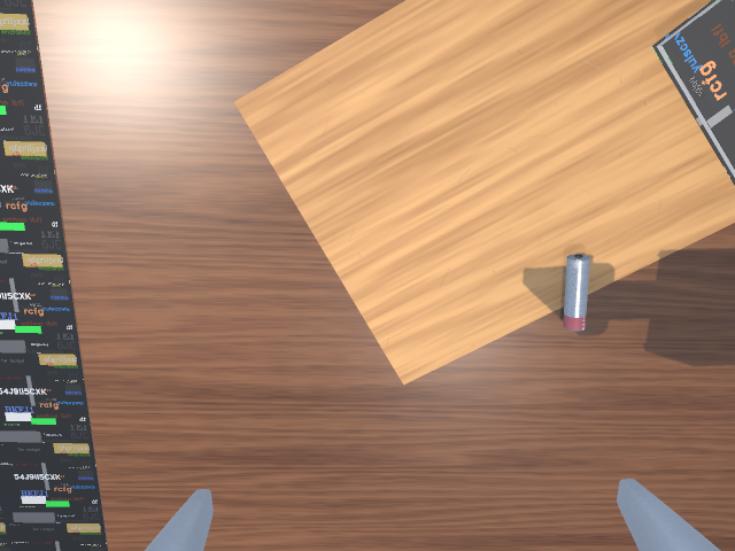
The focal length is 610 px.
the spot at pixel <559, 320> left-right relation to gripper = right
the battery offset left or right of the fingertips = 0.127 meters to the right
the spot at pixel <517, 277> horizontal offset from tool tip = 0.092 meters to the right
TCP approach offset of the battery = 0.251 meters
left/right shift for the spot at pixel <696, 316> = 0.219 meters to the right
